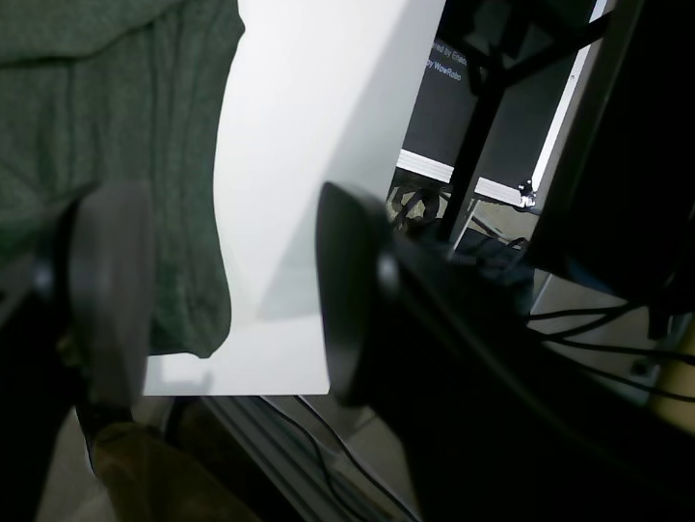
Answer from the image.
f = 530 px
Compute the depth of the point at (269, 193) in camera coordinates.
262 millimeters or so.

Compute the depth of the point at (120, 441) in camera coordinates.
879 millimeters or so.

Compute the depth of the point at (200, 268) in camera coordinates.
237 millimeters or so.

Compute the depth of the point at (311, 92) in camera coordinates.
261 millimeters or so.

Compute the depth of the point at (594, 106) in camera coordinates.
258 millimeters or so.

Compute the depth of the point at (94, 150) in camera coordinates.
197 millimeters or so.

